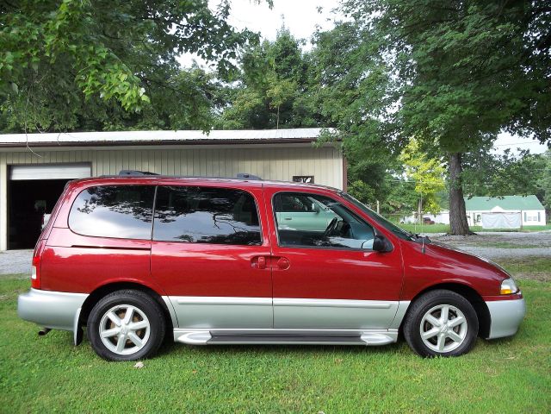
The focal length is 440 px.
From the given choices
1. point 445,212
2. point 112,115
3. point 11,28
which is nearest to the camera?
point 11,28

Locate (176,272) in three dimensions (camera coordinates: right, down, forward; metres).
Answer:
(-0.92, 0.61, 4.06)

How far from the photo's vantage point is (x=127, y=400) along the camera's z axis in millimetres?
3232

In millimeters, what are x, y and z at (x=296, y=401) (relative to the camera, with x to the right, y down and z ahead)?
(155, 1424, 3211)

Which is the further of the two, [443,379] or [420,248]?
[420,248]

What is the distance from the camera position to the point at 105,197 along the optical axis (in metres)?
4.30

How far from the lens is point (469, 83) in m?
8.06

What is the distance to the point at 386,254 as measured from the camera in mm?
4141

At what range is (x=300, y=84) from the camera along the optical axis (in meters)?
31.8

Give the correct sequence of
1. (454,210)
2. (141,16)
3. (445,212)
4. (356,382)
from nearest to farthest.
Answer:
(356,382) < (141,16) < (454,210) < (445,212)

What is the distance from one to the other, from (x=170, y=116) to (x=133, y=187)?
20.2 ft

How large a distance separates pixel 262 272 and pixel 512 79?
6913mm

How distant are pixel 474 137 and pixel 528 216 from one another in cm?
6480

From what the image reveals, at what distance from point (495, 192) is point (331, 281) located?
65.6 ft

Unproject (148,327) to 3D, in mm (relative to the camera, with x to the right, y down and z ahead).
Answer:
(-1181, 1117, 4070)

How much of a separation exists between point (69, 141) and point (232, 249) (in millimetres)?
11500

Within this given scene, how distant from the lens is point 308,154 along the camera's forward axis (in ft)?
44.1

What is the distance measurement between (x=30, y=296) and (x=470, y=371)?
158 inches

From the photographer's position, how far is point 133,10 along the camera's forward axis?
8203mm

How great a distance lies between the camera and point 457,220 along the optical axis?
19781mm

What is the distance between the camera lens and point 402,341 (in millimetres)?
4598

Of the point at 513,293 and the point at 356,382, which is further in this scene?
the point at 513,293

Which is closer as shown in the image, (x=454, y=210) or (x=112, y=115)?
(x=112, y=115)
